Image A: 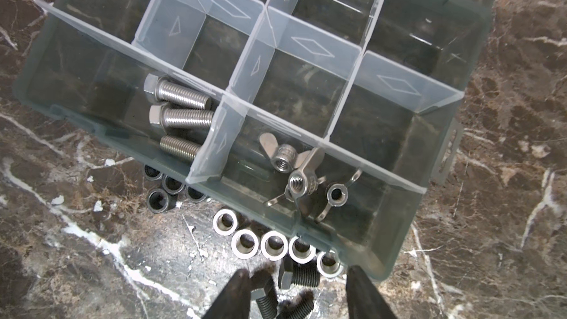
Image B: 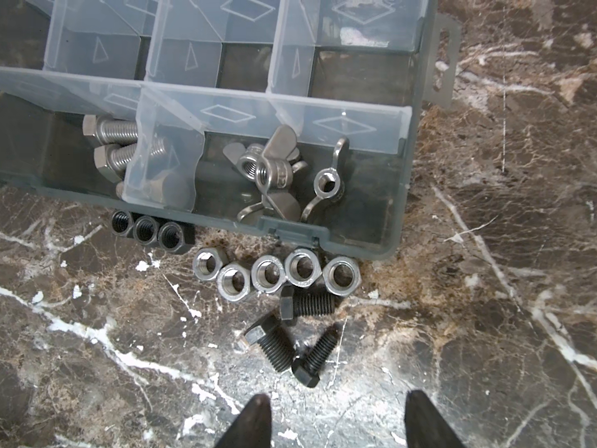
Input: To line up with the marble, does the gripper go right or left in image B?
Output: right
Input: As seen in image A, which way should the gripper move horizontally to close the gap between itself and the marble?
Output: left
